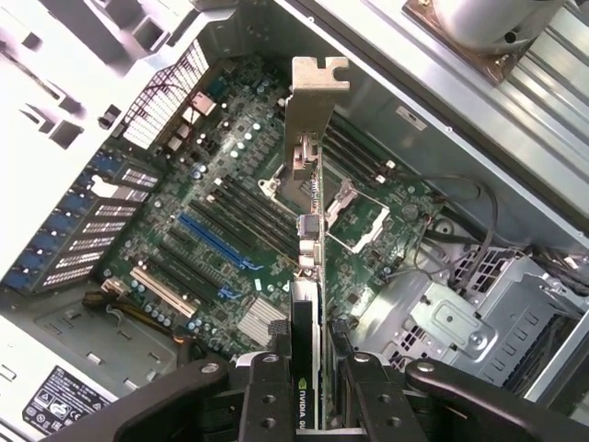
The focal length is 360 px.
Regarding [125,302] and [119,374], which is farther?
[125,302]

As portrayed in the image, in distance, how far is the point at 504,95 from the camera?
46.3 cm

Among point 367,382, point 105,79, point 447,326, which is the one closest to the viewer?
point 367,382

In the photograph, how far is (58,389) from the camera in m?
0.280

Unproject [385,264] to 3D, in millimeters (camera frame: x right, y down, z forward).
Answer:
(109, 47, 432)

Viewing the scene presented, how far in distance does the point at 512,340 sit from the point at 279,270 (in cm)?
25.4

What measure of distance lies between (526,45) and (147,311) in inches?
22.13

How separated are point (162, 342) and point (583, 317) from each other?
40.6 centimetres

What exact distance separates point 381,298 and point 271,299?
0.448 ft

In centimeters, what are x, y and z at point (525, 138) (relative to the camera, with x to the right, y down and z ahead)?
(30.0, -11.3, 46.4)

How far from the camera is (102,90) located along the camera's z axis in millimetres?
432

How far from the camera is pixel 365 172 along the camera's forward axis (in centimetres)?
42.8

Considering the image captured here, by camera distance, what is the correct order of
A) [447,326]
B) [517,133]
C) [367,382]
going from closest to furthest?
[367,382] → [447,326] → [517,133]

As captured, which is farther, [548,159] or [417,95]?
[548,159]

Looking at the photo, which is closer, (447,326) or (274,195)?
(447,326)

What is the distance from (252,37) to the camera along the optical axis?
0.356 meters

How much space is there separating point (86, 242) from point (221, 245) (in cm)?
13.8

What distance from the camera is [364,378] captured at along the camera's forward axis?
0.323 ft

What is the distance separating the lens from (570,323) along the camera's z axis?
1.128 ft

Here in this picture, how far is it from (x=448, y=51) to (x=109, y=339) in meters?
0.511

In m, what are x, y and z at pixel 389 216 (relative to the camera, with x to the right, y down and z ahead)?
(0.115, -0.010, 0.433)

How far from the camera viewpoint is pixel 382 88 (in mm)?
297

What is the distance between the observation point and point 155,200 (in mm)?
422
